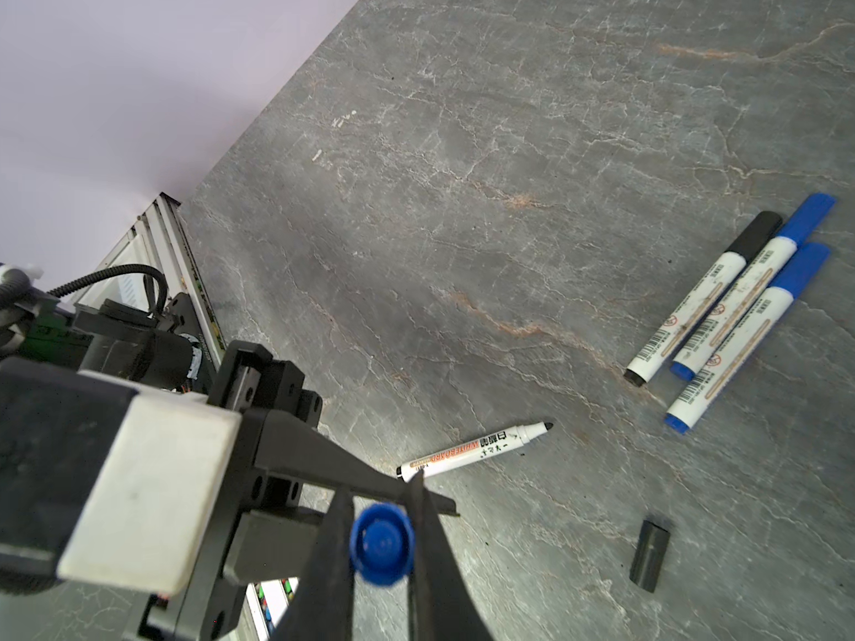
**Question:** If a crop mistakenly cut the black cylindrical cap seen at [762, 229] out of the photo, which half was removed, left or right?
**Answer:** right

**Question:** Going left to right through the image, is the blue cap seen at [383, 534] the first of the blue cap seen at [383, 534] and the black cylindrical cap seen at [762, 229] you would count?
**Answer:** yes

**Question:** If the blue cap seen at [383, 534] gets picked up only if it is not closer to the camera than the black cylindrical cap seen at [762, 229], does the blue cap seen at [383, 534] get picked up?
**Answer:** no

